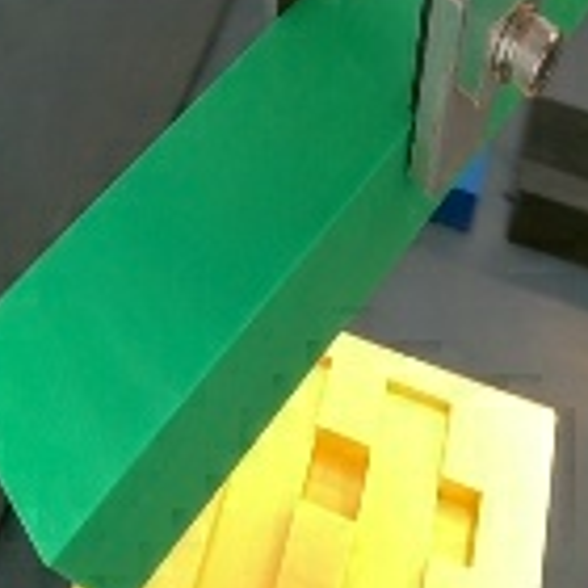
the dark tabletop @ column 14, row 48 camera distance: 0.437m
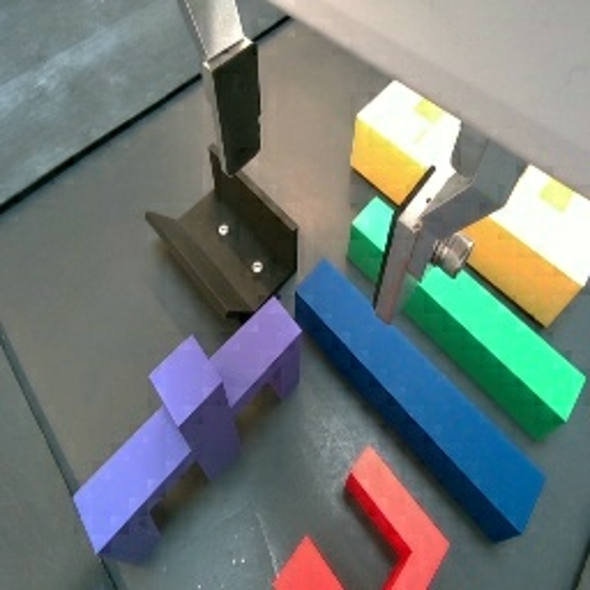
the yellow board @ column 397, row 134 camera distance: 0.358m
